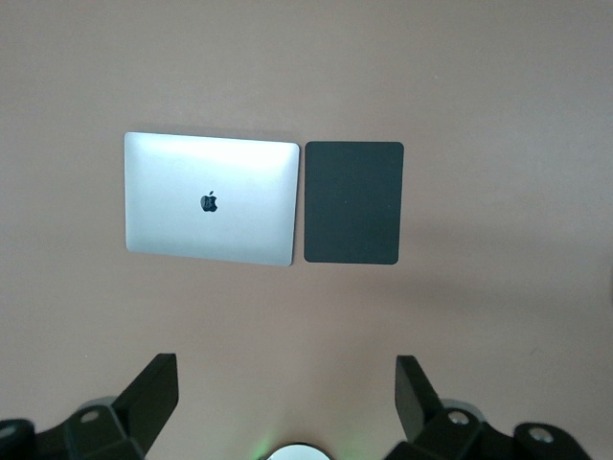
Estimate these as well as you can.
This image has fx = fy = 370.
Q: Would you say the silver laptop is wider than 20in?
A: No
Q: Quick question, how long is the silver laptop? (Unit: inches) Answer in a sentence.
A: Measured along its longest side, the silver laptop is about 12.0in.
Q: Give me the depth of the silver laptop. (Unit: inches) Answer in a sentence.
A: The estimated depth of the silver laptop from the camera is 25.4in.
